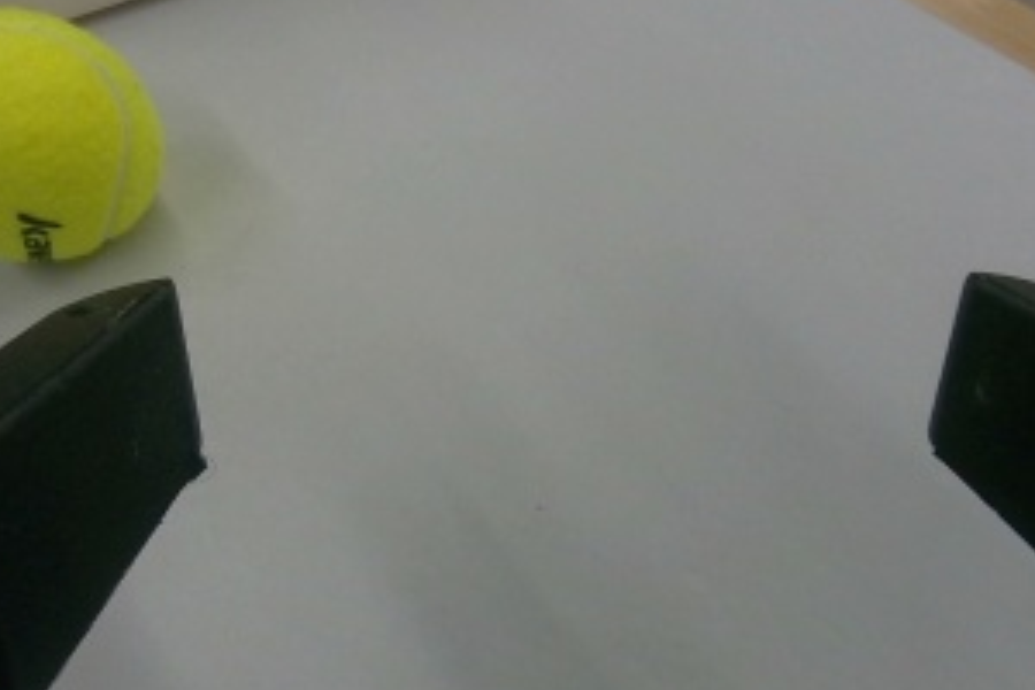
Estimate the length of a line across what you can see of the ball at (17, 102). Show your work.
Physical size ≈ 6.4 cm
Edges: (17, 8), (17, 260)
Size in pixels = 260 - 8 = 252 px
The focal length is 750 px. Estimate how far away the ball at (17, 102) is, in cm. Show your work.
Distance = focal length × physical size / size in pixels = 750 × 6.4 / 252 = 19.0 cm
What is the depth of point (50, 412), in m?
0.066
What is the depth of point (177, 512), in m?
0.179
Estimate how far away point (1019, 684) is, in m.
0.169
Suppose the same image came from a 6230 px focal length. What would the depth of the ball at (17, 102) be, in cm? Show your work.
Distance = focal length × physical size / size in pixels = 6230 × 6.4 / 252 = 158.2 cm
